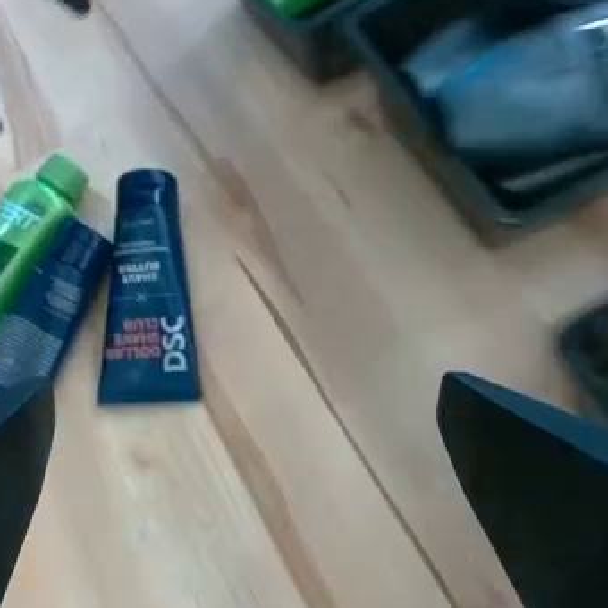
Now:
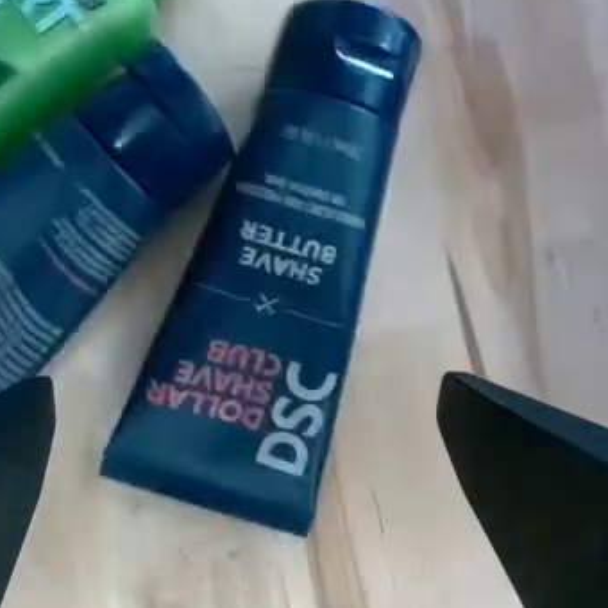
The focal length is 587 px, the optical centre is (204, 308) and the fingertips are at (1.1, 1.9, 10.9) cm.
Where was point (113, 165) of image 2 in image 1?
[65, 266]
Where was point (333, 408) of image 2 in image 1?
[190, 332]
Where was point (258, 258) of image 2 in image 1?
[128, 277]
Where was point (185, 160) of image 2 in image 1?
[92, 254]
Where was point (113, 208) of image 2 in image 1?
[69, 281]
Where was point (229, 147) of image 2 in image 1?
[109, 242]
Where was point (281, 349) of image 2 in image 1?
[155, 314]
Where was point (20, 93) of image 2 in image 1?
[23, 254]
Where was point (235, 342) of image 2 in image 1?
[134, 318]
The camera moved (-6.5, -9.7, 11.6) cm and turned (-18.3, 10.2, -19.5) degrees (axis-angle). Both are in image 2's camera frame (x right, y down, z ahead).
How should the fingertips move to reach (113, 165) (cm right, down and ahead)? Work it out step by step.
Match in image 1: (65, 266)
Lens distortion: small
Without the rotation = (65, 266) rotated by (18.3, -10.2, 19.5) degrees = (-8, -13)
Parallax in y = -13 - 165 = -178 px
Pixels from centre = -13 - 308 = -321 px
Depth = (focal length · move down - pixels from centre · move ahead) / parallax = (587 · (-9.7) - (-321) · 11.6) / (-178) = (-5693.9 - (-3723.6)) / (-178) = -1970.3 / (-178) = 11.1 cm
Right of the camera = (x - centre x) · depth / focal length = (113 - 204) · 11.1 / 587 = -1.7 cm
Down from the camera = (y - centre y) · depth / focal length = (165 - 308) · 11.1 / 587 = -2.7 cm
From the fingertips = (right, down, depth) - fingertips = (-1.7, -2.7, 11.1) - (1.1, 1.9, 10.9) = (-2.8, -4.6, 0.2) cm
Between the fingers? no
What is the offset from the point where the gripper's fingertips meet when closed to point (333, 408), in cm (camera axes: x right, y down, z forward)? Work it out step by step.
Match in image 1: (190, 332)
Lens distortion: small
Without the rotation = (190, 332) rotated by (18.3, -10.2, 19.5) degrees = (108, 117)
Parallax in y = 117 - 408 = -291 px
Pixels from centre = 117 - 308 = -191 px
Depth = (focal length · move down - pixels from centre · move ahead) / parallax = (587 · (-9.7) - (-191) · 11.6) / (-291) = (-5693.9 - (-2215.6)) / (-291) = -3478.3 / (-291) = 12.0 cm
Right of the camera = (x - centre x) · depth / focal length = (333 - 204) · 12.0 / 587 = 2.6 cm
Down from the camera = (y - centre y) · depth / focal length = (408 - 308) · 12.0 / 587 = 2.0 cm
From the fingertips = (right, down, depth) - fingertips = (2.6, 2.0, 12.0) - (1.1, 1.9, 10.9) = (1.5, 0.1, 1.1) cm
Between the fingers? maybe
